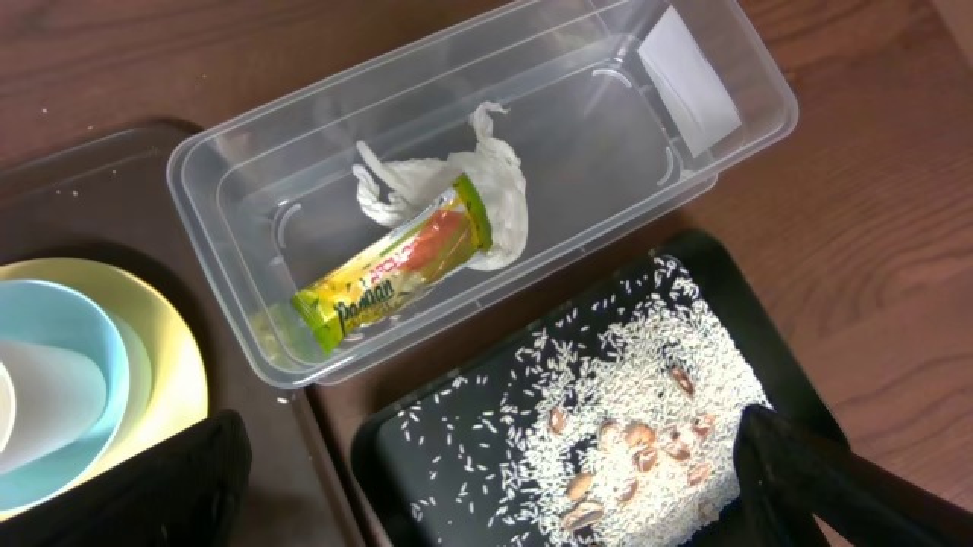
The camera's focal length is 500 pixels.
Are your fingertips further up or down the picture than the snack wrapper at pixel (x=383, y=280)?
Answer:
Down
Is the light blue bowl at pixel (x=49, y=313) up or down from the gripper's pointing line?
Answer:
Down
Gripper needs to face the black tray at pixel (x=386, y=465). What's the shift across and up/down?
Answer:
Left by 6.2 centimetres, down by 17.3 centimetres
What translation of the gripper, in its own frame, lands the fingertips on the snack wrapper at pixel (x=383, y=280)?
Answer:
Left by 6.3 centimetres, down by 6.2 centimetres, forward by 20.7 centimetres
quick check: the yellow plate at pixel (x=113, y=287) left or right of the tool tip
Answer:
Left
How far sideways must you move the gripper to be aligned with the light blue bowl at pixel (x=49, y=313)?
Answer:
Left by 23.7 centimetres
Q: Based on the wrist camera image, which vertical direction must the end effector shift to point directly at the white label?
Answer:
Up
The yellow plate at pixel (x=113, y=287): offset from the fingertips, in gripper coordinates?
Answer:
Left by 22.7 centimetres, down by 6.2 centimetres, forward by 19.4 centimetres
